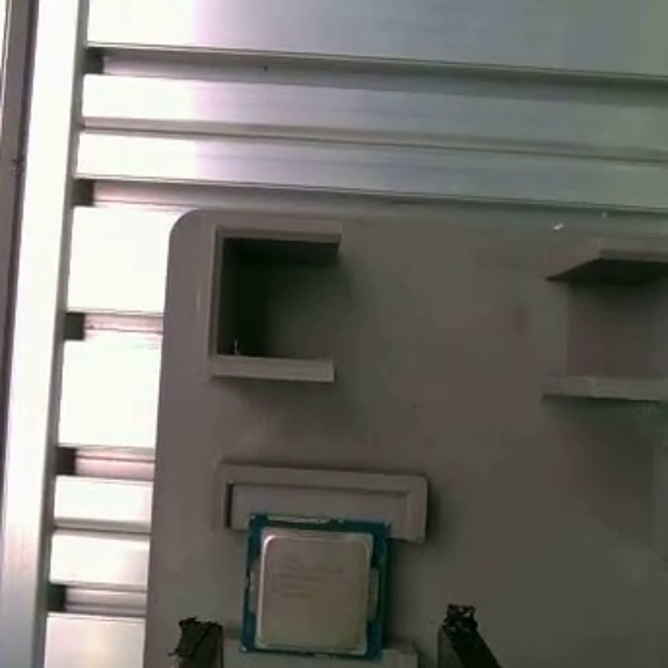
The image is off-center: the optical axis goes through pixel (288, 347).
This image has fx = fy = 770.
Query: Express the location of the small square cpu relative to the camera as a 3D vector in cm, with the axes being x right, y down, z forward.
Result: 0.7, 6.0, 20.3
